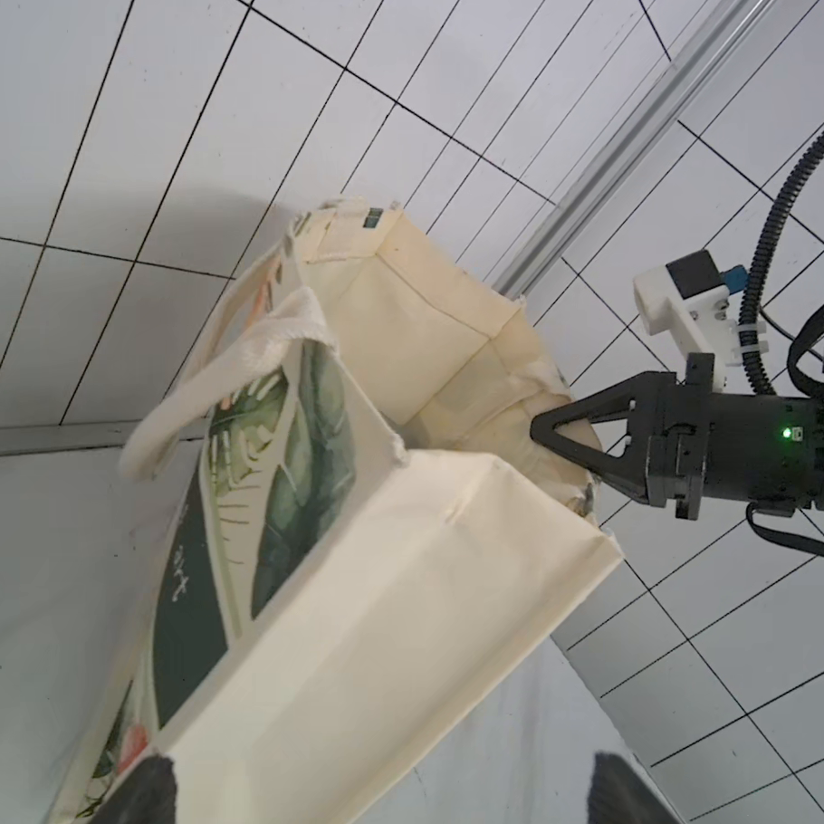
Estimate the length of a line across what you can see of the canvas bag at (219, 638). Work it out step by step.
Real size ≈ 37.9 cm
Edges: (52, 813), (526, 319)
Size in pixels = √((526 - 52)² + (813 - 319)²) = 685 px
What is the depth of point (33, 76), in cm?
29.2
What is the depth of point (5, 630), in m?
0.333
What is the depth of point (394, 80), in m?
0.421
